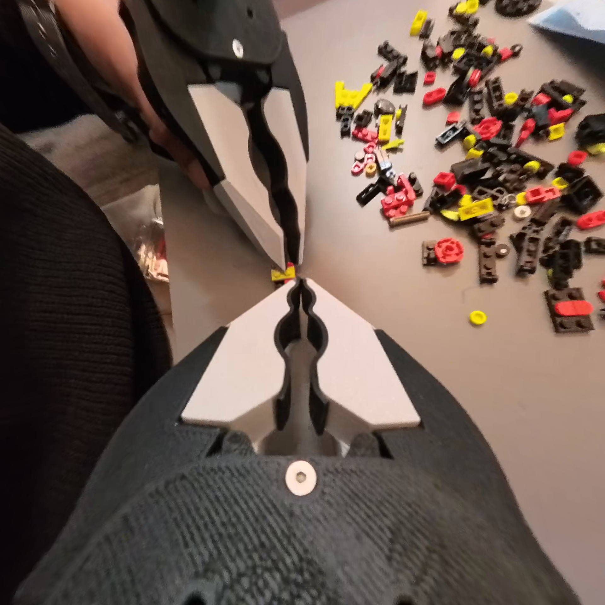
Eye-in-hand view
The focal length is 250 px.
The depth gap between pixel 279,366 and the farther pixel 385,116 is 0.108 meters.
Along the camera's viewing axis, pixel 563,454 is 0.128 meters out.
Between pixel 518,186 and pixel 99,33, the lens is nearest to pixel 99,33.
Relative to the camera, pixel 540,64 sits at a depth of 0.183 meters.
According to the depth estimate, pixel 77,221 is 0.180 meters from the camera.
